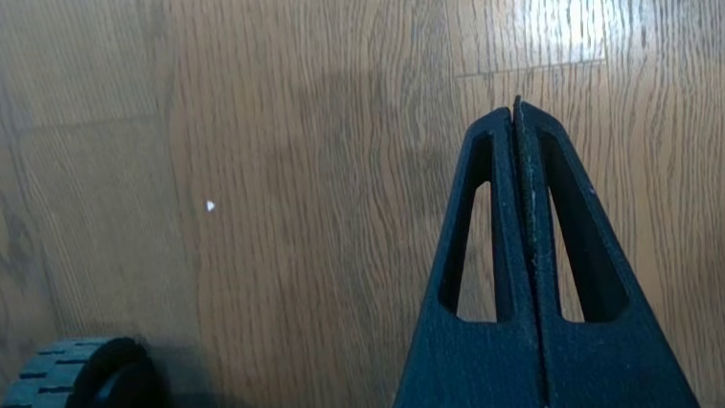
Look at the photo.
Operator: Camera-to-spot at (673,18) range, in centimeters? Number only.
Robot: 45.8
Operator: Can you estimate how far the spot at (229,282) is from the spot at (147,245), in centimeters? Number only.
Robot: 7.7
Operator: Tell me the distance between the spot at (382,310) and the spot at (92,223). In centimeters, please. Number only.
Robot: 26.4
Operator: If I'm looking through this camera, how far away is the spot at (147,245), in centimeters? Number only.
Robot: 57.5
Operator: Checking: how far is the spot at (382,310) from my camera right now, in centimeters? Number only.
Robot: 55.2
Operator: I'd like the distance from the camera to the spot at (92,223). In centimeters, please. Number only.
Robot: 57.8
